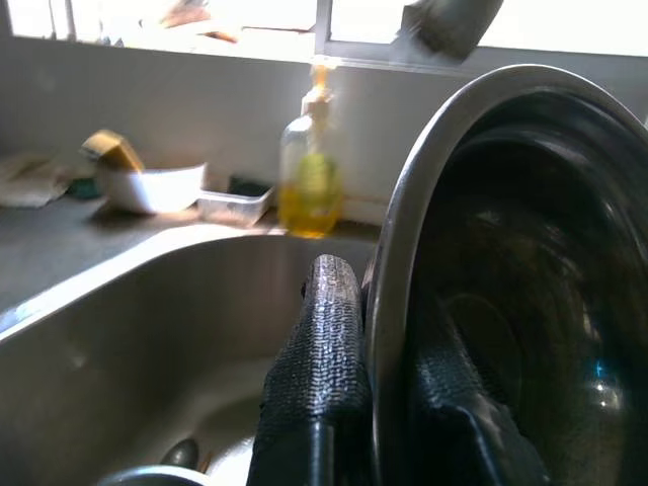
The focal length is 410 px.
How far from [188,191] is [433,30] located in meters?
0.358

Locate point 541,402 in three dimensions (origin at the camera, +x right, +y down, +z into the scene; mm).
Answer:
(78, 59, 148)

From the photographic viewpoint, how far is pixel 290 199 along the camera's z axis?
467mm

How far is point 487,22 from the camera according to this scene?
0.218m

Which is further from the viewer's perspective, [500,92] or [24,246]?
[24,246]

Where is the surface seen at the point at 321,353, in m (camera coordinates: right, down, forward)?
(-0.001, 0.018, 0.063)

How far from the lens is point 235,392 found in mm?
473

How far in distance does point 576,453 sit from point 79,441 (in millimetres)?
351

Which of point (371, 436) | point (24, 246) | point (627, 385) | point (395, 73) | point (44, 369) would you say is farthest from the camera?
point (395, 73)

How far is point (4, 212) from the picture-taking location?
472 mm

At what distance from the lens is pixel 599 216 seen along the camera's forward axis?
142mm

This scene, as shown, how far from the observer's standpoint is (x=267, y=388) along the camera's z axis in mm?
64

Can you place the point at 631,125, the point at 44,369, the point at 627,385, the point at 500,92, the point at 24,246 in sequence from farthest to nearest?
the point at 24,246, the point at 44,369, the point at 627,385, the point at 631,125, the point at 500,92

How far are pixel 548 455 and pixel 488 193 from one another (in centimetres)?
9.1

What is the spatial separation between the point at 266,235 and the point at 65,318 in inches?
8.56

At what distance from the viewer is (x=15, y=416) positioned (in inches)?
10.91

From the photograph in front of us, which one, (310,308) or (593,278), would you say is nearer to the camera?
(310,308)

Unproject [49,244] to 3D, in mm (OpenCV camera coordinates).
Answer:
(-271, 6, 402)

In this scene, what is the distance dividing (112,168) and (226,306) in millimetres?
200

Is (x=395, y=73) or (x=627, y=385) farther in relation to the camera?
(x=395, y=73)

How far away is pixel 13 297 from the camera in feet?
1.025

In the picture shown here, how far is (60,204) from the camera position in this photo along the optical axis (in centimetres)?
50.8
